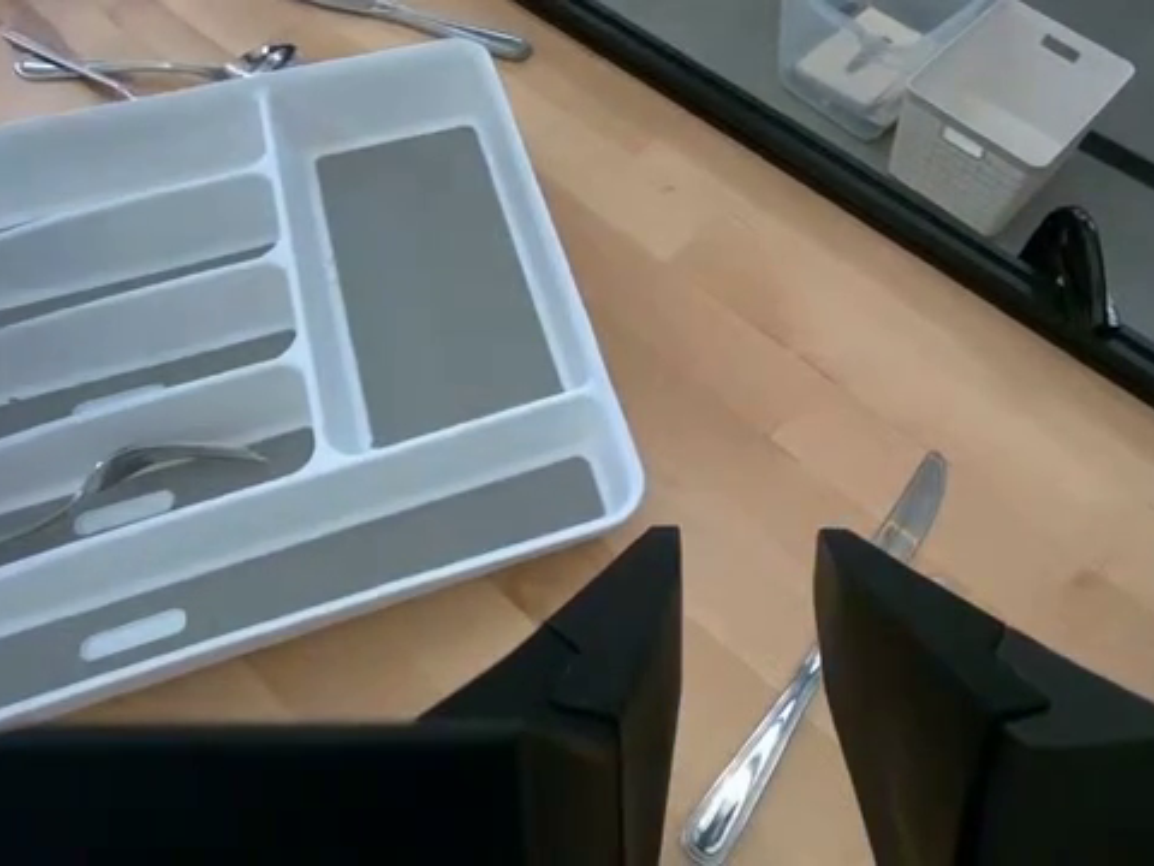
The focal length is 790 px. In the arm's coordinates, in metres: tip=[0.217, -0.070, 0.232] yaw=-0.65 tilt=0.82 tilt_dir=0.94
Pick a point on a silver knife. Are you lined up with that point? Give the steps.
Silver knife: pixel (720, 816)
Spot straight below the gripper: (718, 742)
Gap right in the picture ≈ 0.000 m
Gap up in the picture ≈ -0.028 m
Picture right, in the arm's axes = (cos(yaw), sin(yaw)) = (cos(-0.65), sin(-0.65)) = (0.796, -0.605)
Picture up, in the arm's axes = (-sin(yaw), cos(yaw)) = (0.605, 0.796)
Move = gap right * picture right + gap up * picture up = 0.000 * (0.796, -0.605) + (-0.028) * (0.605, 0.796) = (-0.017, -0.022) m
New position = tip + move = (0.217, -0.070) + (-0.017, -0.022) = (0.200, -0.092) m
Distance to move = sqrt((-0.017)^2 + (-0.022)^2) = 0.028 m
Lined up (within 0.02 m)? 0.028 >= 0.02, so no
